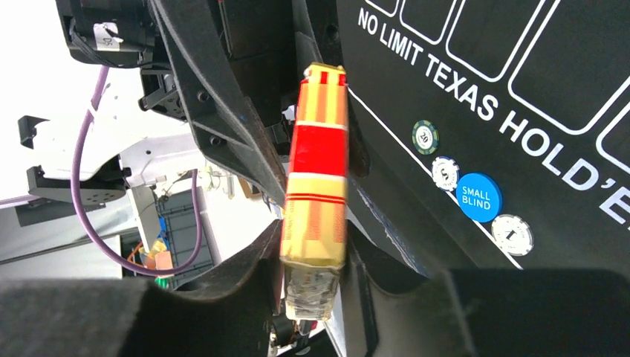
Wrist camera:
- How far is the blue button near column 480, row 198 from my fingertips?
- 23.5 cm
